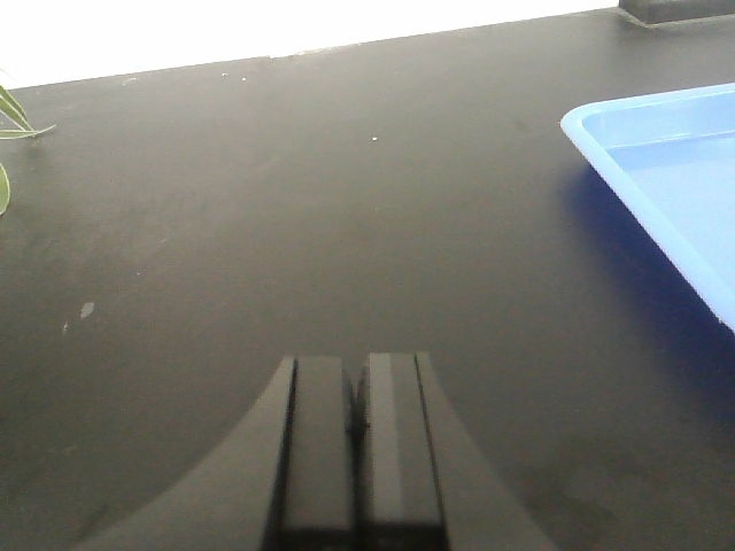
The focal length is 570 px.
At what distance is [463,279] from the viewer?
0.331 metres

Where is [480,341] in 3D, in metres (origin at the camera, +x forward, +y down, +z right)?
(0.290, 0.047, 0.064)

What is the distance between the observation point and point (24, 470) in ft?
0.862

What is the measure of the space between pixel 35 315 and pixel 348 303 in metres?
0.200

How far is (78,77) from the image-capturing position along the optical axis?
760 millimetres

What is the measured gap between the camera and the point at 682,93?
420 mm

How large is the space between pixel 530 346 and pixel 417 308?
6.4 cm

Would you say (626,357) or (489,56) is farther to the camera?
(489,56)

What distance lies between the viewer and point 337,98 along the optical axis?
0.594 m

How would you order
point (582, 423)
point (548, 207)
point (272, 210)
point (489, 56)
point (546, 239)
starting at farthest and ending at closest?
point (489, 56)
point (272, 210)
point (548, 207)
point (546, 239)
point (582, 423)

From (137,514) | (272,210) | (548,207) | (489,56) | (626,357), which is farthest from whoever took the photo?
(489,56)

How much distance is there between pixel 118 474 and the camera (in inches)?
10.02

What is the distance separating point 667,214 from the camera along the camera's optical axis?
0.353m

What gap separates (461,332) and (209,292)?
0.158 meters

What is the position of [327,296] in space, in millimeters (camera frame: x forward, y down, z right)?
(335, 27, -16)

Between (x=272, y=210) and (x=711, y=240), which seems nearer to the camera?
(x=711, y=240)

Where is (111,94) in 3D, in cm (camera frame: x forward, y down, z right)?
(69.0, -18.9, -29.4)

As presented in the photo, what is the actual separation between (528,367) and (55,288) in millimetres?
302

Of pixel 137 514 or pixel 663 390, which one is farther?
pixel 663 390

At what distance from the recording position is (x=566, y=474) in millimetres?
227

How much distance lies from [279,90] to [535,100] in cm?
27.7

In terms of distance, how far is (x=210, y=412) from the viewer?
10.86 inches

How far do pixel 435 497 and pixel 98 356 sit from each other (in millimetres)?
291
